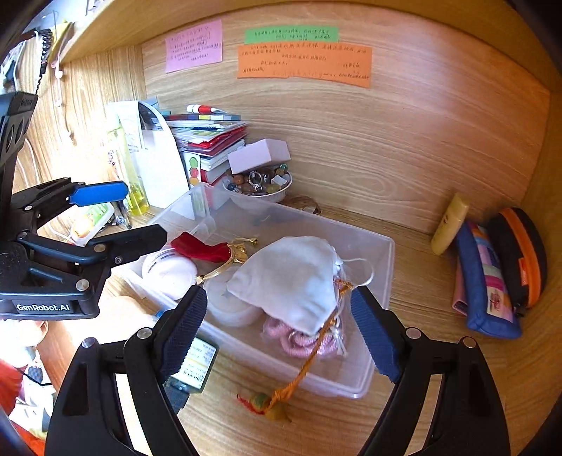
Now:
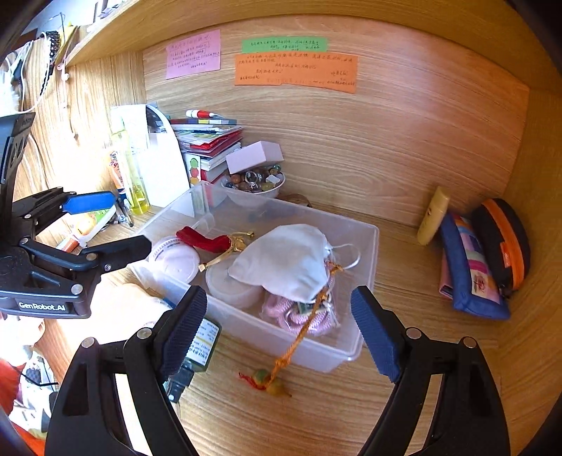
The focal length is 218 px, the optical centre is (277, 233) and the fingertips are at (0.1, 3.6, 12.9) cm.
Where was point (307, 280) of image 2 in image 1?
[313, 308]
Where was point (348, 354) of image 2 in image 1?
[355, 390]
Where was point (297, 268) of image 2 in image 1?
[302, 291]
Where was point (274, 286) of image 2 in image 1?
[275, 310]
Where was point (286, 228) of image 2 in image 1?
[291, 240]
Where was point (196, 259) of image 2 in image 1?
[193, 270]
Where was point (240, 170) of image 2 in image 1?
[243, 170]
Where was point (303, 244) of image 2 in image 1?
[309, 261]
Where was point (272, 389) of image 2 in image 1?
[272, 414]
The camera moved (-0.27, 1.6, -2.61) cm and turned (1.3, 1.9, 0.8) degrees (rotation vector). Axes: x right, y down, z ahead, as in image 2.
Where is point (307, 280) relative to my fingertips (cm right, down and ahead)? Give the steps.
Same point in image 1: (313, 308)
Lens distortion: small
With the camera's turn undone = (313, 308) rotated by (-1.3, -1.9, -0.8) degrees = (307, 313)
Parallax in y = 313 − 280 = 33 px
Pixels from centre = 313 − 233 = 80 px
Depth = (focal length × move down − pixels from centre × move ahead) ÷ parallax = (218 × 1.6 − 80 × (-2.61)) ÷ 33 = (348.8 − (-208.8)) ÷ 33 = 557.6 ÷ 33 = 16.9 cm
Right of the camera ≈ 2.4 cm
Down from the camera ≈ 3.8 cm
Offset = (right, down, depth) − fingertips = (2.4, 3.8, 16.9) − (0.1, 3.6, 12.9) = (2.3, 0.2, 4.0) cm
Between the fingers? no
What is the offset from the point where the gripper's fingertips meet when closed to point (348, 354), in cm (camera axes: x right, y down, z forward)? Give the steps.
Same point in image 1: (355, 390)
Lens distortion: too large to triangulate
Depth by eye ≈ 12.9 cm
Right of the camera ≈ 4.9 cm
Down from the camera ≈ 8.4 cm
Offset = (right, down, depth) − fingertips = (4.9, 8.4, 12.9) − (0.1, 3.6, 12.9) = (4.8, 4.8, 0.0) cm
Between the fingers? no
